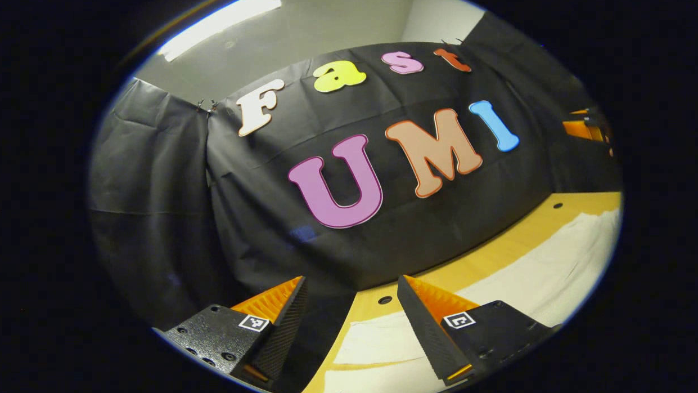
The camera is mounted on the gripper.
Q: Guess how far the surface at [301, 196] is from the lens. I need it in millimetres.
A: Roughly 621 mm.
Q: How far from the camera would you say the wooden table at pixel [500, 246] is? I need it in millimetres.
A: Roughly 483 mm.
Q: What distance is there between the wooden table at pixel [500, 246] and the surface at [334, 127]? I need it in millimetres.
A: Roughly 813 mm.
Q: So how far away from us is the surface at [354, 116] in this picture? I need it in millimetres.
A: Roughly 594 mm.
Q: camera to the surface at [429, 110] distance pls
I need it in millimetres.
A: Roughly 572 mm.
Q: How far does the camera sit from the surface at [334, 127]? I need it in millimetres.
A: Roughly 600 mm.
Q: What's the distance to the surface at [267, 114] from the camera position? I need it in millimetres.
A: Roughly 637 mm.
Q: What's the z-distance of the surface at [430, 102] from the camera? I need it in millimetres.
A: Roughly 571 mm.
